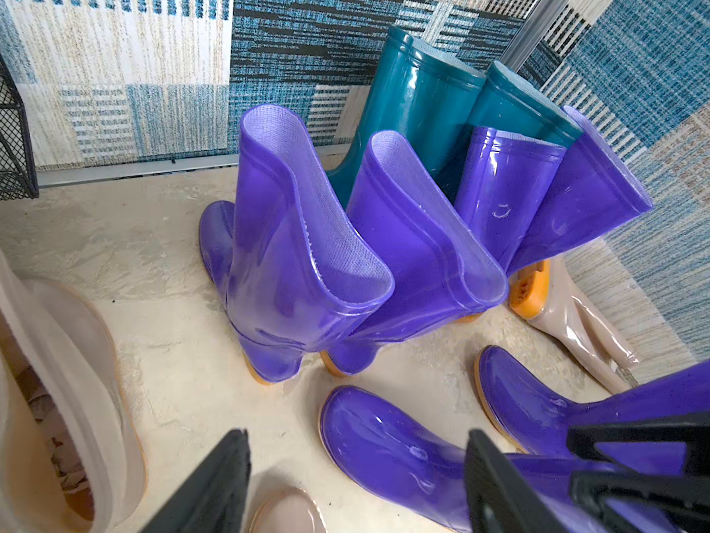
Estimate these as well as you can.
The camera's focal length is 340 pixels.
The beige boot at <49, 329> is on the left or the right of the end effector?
left
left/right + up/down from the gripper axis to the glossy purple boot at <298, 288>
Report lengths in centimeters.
left: 3.8, down: 3.0
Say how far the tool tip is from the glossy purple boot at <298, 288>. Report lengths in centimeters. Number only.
13.2
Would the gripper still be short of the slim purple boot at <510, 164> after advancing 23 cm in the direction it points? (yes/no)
yes
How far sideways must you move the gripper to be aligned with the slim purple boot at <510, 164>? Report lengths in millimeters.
right: 193
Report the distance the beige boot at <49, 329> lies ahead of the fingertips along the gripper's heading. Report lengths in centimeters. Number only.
5.7
